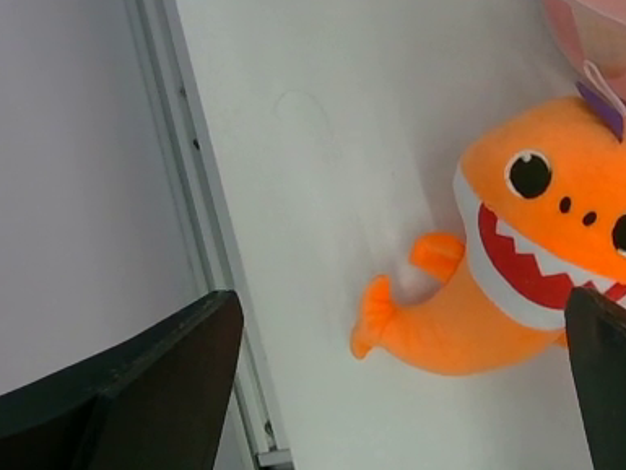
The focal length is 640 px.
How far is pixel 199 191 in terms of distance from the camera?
0.533m

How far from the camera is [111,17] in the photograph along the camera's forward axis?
0.557 metres

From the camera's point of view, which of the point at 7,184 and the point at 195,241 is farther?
the point at 195,241

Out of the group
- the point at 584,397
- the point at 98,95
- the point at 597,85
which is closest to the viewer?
the point at 584,397

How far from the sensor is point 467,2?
15.88 inches

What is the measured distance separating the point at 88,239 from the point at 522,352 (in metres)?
0.315

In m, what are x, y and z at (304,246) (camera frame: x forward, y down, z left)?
(0.468, 0.008, 0.005)

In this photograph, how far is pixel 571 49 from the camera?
0.355 metres

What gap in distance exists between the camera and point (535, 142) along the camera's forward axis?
301 millimetres

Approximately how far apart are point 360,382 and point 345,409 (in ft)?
0.076

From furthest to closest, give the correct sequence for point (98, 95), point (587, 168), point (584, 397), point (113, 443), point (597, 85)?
point (98, 95) → point (597, 85) → point (587, 168) → point (584, 397) → point (113, 443)

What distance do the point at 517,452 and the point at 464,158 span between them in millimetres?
204

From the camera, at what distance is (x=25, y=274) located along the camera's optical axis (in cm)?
43.2

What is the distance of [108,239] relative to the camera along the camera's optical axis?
497 millimetres

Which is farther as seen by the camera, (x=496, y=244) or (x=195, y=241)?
(x=195, y=241)

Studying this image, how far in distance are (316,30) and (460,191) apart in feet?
0.612

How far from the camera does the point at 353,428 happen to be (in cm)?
45.8

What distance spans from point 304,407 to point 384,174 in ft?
0.595

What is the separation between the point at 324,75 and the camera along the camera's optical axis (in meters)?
0.454

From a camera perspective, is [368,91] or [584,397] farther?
[368,91]

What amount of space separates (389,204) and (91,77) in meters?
0.264

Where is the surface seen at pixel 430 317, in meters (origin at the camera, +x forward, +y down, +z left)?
(0.380, 0.050, -0.071)

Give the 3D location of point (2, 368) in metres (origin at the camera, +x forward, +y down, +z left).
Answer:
(0.404, 0.079, 0.183)
